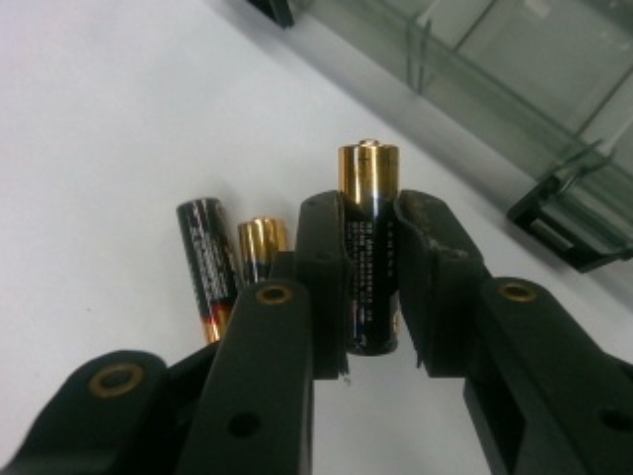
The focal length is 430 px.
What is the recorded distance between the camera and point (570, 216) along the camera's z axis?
100mm

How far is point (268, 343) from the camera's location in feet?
0.205

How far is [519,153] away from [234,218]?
0.089m

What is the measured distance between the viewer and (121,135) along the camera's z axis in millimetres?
154

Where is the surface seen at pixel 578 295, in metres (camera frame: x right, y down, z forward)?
(0.078, 0.017, 0.123)

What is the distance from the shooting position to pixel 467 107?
0.358ft

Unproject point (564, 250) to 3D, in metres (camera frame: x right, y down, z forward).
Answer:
(0.070, 0.004, 0.117)

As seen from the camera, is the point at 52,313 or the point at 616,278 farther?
the point at 52,313

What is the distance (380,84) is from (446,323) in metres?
0.088

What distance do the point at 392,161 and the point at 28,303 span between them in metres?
0.142

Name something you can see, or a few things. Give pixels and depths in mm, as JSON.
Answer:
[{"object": "box wall", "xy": [552, 149], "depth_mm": 93}]

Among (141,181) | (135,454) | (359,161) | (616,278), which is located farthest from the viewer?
(141,181)

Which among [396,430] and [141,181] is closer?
[396,430]

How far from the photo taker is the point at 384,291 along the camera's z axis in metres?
0.099

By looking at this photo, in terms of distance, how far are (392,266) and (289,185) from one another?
0.178 ft

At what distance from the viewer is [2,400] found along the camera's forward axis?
15.9 cm

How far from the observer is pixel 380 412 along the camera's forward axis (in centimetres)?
13.2

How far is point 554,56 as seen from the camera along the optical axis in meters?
0.127
